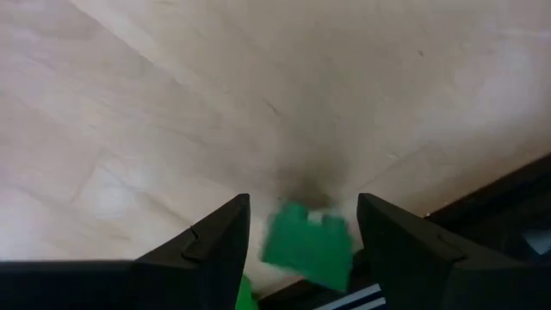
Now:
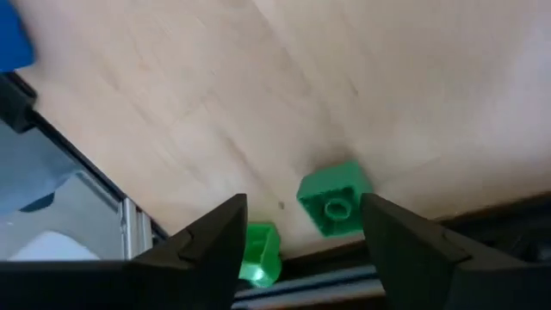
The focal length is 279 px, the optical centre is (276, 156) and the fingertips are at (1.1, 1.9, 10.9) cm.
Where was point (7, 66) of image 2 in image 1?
out of view
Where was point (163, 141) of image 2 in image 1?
[71, 215]
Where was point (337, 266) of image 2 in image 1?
[320, 300]
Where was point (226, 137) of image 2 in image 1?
[146, 195]
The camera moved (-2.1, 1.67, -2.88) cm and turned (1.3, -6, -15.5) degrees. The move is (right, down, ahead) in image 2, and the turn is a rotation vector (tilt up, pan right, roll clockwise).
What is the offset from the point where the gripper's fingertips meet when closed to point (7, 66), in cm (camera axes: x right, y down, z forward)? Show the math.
Match in image 1: out of view, so can't triangulate
Depth ≈ 16.2 cm
Right of the camera ≈ -15.8 cm
Down from the camera ≈ -5.3 cm
From the fingertips = (right, down, depth) - fingertips = (-15.8, -5.3, 16.2) - (1.1, 1.9, 10.9) = (-16.9, -7.2, 5.3) cm
Between the fingers? no
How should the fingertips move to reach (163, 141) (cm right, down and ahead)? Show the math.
Match in image 1: (71, 215)
Lens distortion: small
Without the rotation = (71, 215) rotated by (-1.3, 6, 15.5) degrees = (104, 168)
Shift in x = 104 - 163 = -59 px
Pixels from centre = 104 - 276 = -172 px
Depth = (focal length * move right - pixels from centre * move ahead) / shift = (279 * (-2.1) - (-172) * (-2.88)) / (-59) = (-585.9 - 495.36) / (-59) = -1081.26 / (-59) = 18.3 cm
Right of the camera = (x - centre x) * depth / focal length = (163 - 276) * 18.3 / 279 = -7.4 cm
Down from the camera = (y - centre y) * depth / focal length = (141 - 156) * 18.3 / 279 = -1.0 cm
From the fingertips = (right, down, depth) - fingertips = (-7.4, -1.0, 18.3) - (1.1, 1.9, 10.9) = (-8.5, -2.9, 7.4) cm
Between the fingers? no
